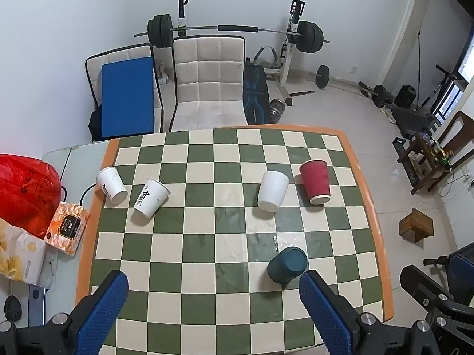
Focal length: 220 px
If you slide a card upward over the picture from the bottom, which of the dark teal cup at x=287, y=265 or the plain white cup at x=272, y=190 disappears later? The plain white cup.
Would the red ribbed cup at x=315, y=182 survive a crop that discards the left half of the image? Yes.
Reading the image line by line, starting at the top like a page of text, which of the dark teal cup at x=287, y=265 or the red ribbed cup at x=315, y=182 comes later? The dark teal cup.
Suppose two copies of the orange box at x=67, y=228 slid sideways at the same speed in opposite directions. Which way, left or right, is the one that exits the photo last going? Right.
